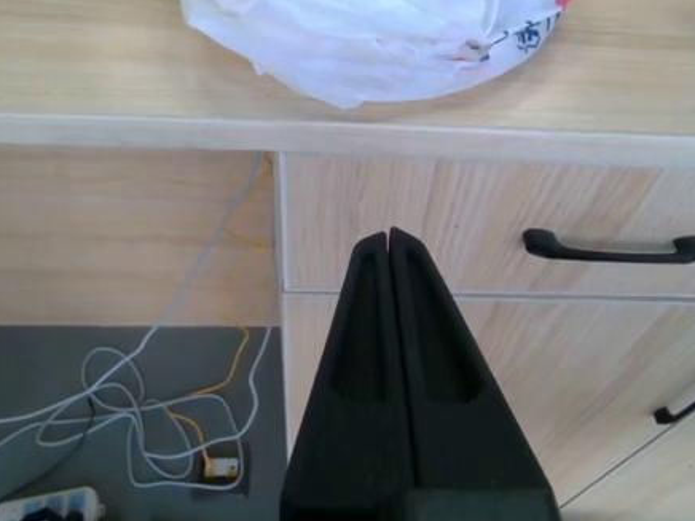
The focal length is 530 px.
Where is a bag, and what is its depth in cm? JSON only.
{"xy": [369, 27], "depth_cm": 25.6}
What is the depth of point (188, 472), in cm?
104.3
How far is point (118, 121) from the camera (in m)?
0.25
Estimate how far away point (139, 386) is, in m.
1.14
